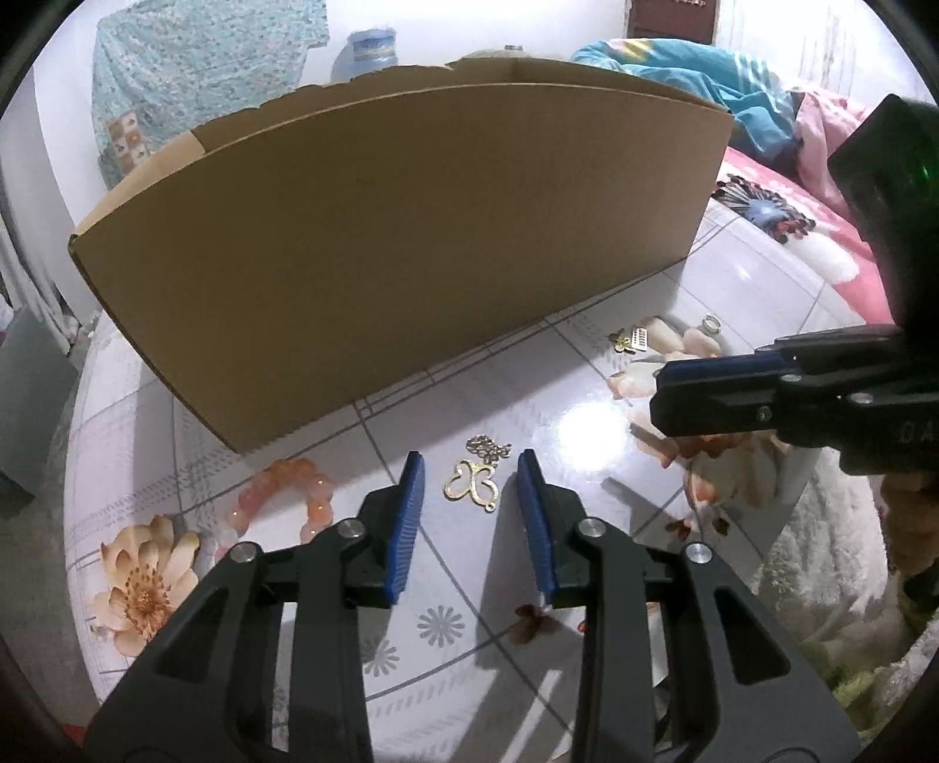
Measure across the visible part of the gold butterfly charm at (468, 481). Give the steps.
Real size ~ 1.8 cm
Endpoints: (451, 476), (498, 491)
Apparent size = sqrt((498 - 451)**2 + (491 - 476)**2) = 49 px
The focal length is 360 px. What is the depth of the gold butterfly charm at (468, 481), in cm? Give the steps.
Distance from the camera = focal length * real size / apparent size = 360 * 1.8 / 49 = 13.2 cm
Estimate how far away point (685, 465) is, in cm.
12.7
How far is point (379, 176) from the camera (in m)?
0.08
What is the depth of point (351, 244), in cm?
9.4
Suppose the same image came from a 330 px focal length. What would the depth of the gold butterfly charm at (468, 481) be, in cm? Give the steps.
Distance from the camera = focal length * real size / apparent size = 330 * 1.8 / 49 = 12.1 cm
